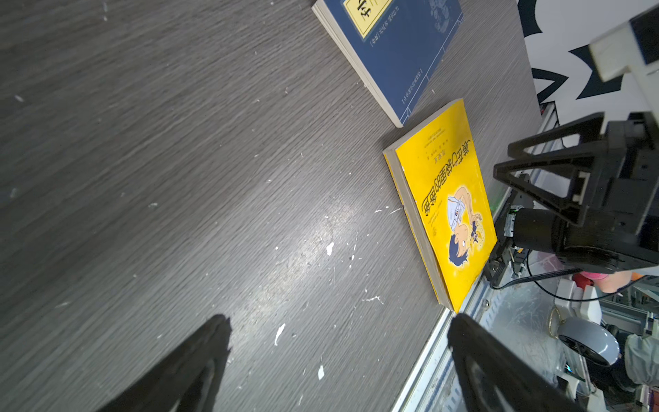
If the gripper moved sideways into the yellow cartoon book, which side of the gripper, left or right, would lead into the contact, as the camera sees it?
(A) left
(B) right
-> B
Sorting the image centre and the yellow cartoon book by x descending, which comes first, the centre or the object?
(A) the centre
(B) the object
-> B
